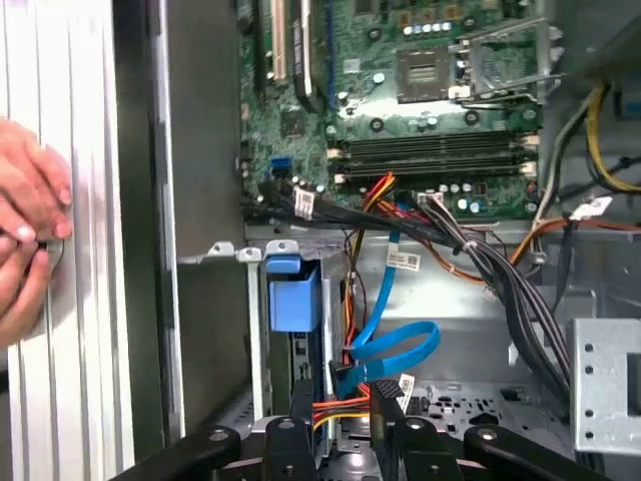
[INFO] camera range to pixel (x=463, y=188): 31 centimetres.
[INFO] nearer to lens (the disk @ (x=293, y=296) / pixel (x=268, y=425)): Pixel (x=268, y=425).
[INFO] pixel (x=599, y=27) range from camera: 23 centimetres.
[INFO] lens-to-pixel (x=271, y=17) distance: 33 centimetres.
